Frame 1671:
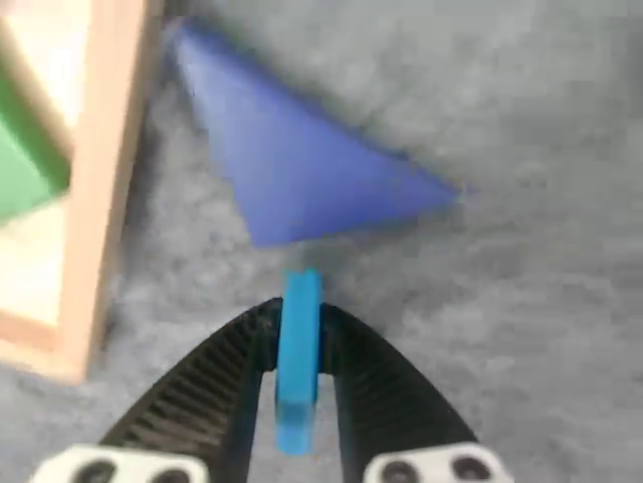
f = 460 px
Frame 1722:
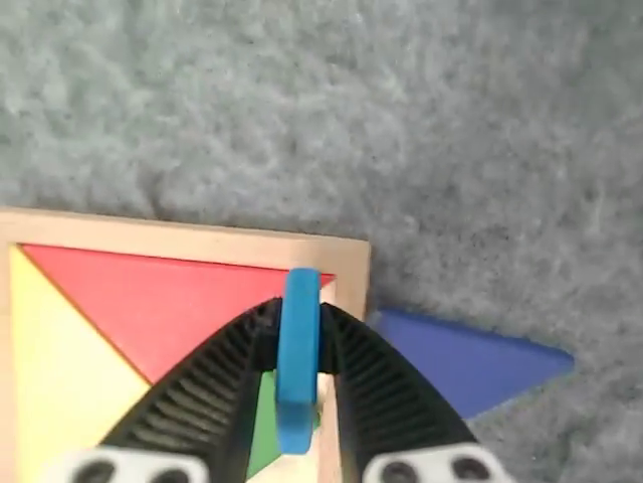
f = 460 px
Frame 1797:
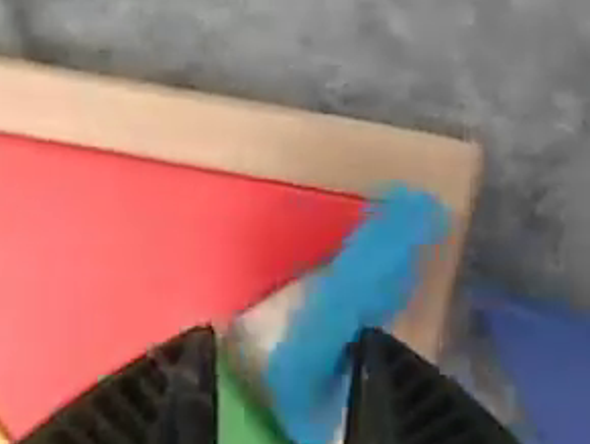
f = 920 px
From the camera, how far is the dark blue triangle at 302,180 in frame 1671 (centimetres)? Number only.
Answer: 10.8
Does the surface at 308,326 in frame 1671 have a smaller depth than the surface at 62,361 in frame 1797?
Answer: Yep
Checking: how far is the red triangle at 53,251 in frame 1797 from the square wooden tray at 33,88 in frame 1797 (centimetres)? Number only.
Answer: 2.4
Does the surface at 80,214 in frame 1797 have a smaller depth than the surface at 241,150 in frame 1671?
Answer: Nope
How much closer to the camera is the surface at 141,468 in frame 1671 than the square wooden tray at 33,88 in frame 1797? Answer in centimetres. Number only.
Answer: 5.9
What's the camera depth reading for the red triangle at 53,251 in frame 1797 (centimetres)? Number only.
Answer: 13.8
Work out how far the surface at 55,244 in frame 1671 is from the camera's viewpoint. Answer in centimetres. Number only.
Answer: 12.4
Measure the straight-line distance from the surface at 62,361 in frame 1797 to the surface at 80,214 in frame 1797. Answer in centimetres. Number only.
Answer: 2.3
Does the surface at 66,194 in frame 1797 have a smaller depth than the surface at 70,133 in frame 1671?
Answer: Nope
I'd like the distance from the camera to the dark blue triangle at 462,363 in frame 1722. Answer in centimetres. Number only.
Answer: 15.1
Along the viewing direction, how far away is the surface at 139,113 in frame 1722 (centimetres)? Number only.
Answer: 14.3
